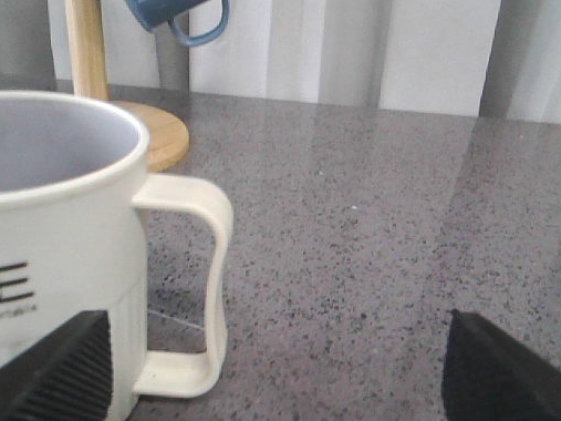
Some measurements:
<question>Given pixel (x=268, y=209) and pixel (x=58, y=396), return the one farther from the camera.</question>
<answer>pixel (x=268, y=209)</answer>
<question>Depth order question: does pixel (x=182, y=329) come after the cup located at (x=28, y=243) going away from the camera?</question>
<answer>Yes</answer>
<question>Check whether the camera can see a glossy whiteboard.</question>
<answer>No</answer>
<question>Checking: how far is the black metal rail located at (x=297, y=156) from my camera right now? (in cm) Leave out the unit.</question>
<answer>No black metal rail in this image</answer>
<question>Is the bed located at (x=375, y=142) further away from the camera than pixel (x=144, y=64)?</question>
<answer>Bed not found</answer>
